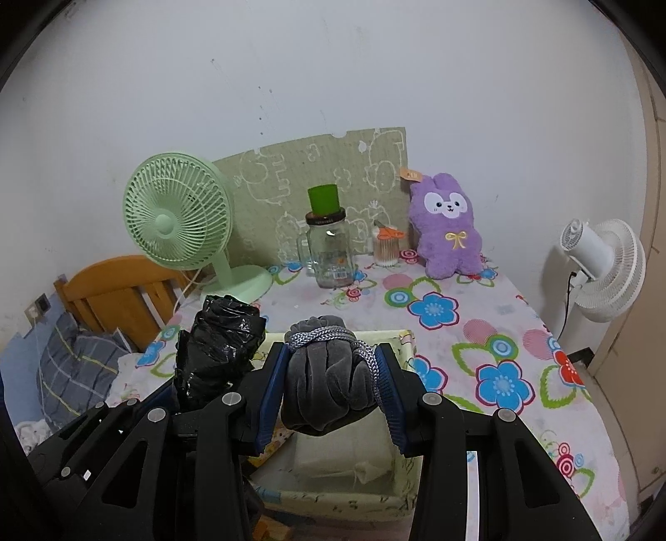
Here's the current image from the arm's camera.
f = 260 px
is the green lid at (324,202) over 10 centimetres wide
No

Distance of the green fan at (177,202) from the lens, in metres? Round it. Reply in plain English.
Looking through the camera, the green fan at (177,202) is about 0.32 metres away.

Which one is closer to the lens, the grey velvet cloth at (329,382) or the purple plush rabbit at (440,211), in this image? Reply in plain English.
The grey velvet cloth at (329,382) and the purple plush rabbit at (440,211) differ in depth, and the closer of them is the grey velvet cloth.

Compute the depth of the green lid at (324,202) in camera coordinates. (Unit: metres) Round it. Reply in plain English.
The green lid at (324,202) lies at roughly 0.42 metres from the camera.

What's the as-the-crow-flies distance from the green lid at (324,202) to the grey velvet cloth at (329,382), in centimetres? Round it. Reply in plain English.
In the real scene, the green lid at (324,202) and the grey velvet cloth at (329,382) are separated by 36 centimetres, point to point.

